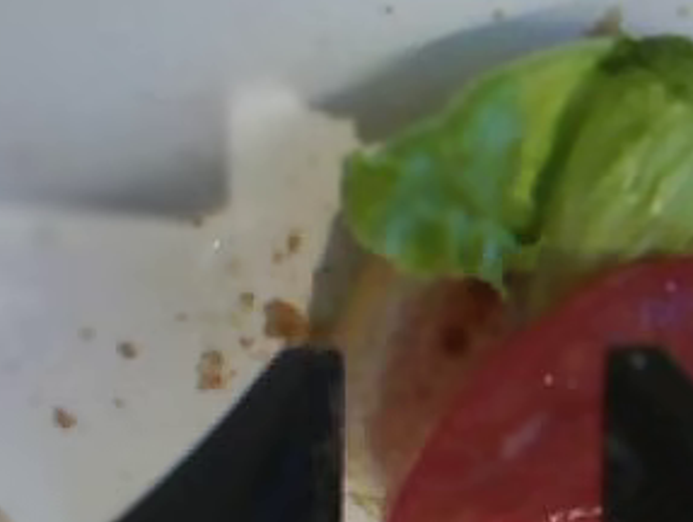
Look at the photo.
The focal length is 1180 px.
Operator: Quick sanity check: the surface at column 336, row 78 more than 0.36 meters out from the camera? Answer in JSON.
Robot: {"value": false}
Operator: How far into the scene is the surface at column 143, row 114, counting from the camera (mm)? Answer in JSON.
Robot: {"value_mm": 147}
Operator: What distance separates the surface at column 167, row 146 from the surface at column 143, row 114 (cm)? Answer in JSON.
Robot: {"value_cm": 0.5}
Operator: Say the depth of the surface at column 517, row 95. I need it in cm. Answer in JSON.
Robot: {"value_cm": 13.9}
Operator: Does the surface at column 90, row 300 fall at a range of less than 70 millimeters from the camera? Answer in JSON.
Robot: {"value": false}
